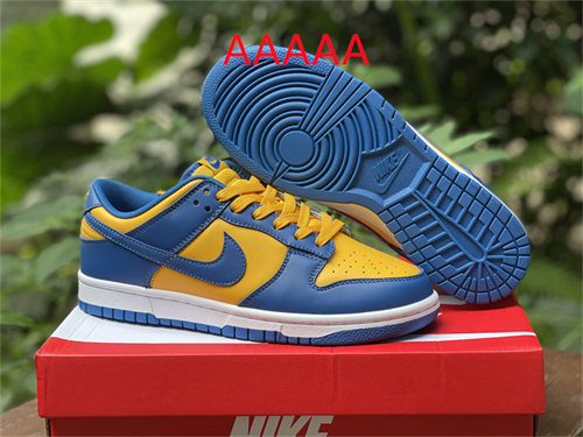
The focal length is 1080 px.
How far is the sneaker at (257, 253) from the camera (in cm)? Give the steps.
Opposite edges: (79, 240), (437, 295)
Real span across the line of sight ≈ 27.8 cm
Span in pixels = √((437 - 79)² + (295 - 240)²) = 362 px
Depth = focal length × real span / span in pixels = 1080 × 27.8 / 362 = 82.9 cm
